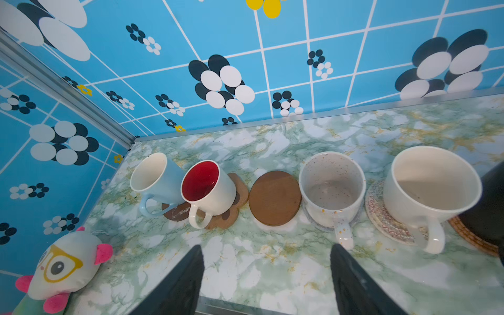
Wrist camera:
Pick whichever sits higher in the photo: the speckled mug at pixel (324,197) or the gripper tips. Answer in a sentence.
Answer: In the photo, the speckled mug at pixel (324,197) appears higher than the gripper tips.
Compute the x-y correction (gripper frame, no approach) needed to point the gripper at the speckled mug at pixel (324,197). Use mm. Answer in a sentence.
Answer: To center the speckled mug at pixel (324,197) on the tool axis, the gripper moves 115 mm to the right and 127 mm down.
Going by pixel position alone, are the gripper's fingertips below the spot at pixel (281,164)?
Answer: Yes.
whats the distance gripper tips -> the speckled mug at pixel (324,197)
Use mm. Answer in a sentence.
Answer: The Euclidean distance from the gripper fingertips to the speckled mug at pixel (324,197) is 263 mm.
